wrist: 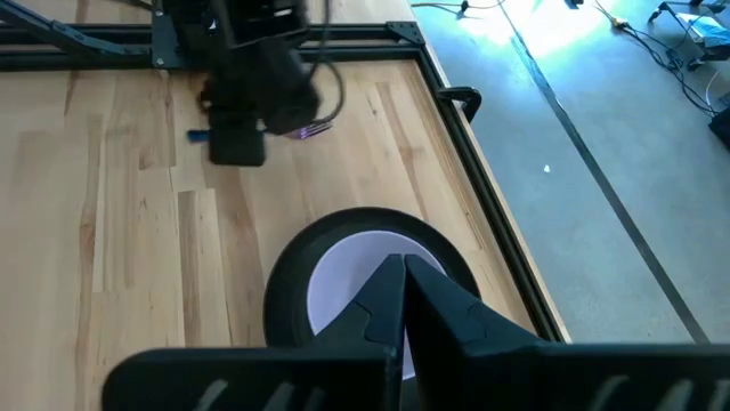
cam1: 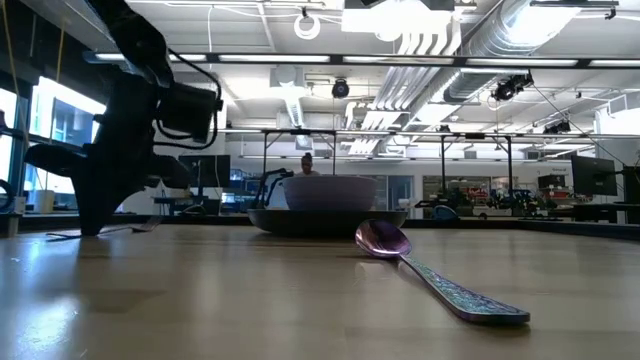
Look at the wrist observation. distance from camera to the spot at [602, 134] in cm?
roughly 213.0 centimeters
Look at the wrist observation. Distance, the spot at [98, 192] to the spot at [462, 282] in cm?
roughly 46.0 centimeters
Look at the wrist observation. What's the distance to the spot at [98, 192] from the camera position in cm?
roughly 44.6 centimeters
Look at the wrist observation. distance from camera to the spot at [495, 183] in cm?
roughly 56.5 centimeters
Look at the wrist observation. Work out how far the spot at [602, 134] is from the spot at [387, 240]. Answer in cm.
roughly 218.9 centimeters
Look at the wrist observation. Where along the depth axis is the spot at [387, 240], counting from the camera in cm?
roughly 44.7 centimeters
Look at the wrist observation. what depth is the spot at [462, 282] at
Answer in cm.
roughly 46.5 centimeters
